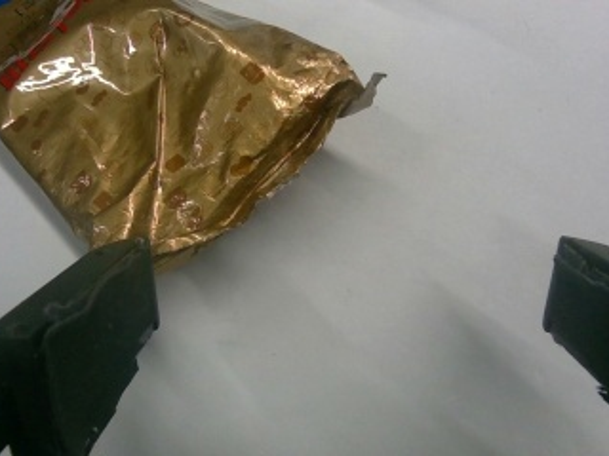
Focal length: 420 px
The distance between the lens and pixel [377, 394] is 11 cm.
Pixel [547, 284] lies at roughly 13 cm from the camera.
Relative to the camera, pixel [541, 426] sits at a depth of 11 cm.
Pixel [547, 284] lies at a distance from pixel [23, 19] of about 19 cm.
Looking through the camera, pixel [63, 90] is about 12 cm away.
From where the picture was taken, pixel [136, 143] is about 11 cm away.
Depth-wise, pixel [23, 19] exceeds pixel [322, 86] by 3 cm.
